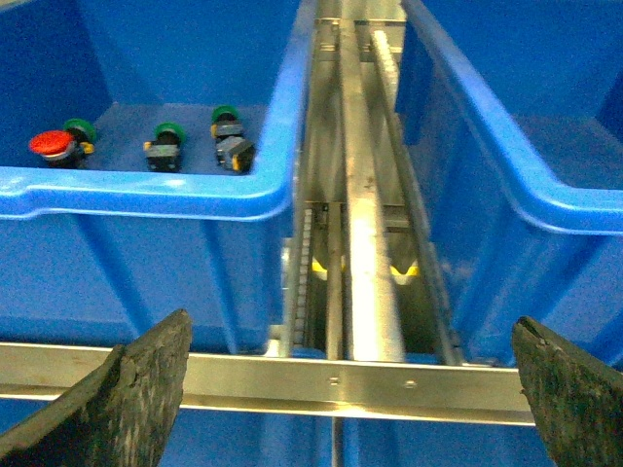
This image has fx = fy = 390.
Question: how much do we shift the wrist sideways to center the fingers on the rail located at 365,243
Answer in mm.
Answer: right: 38

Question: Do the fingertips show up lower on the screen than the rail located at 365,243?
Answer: yes

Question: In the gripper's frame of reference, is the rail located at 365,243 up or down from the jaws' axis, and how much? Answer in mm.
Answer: down: 105

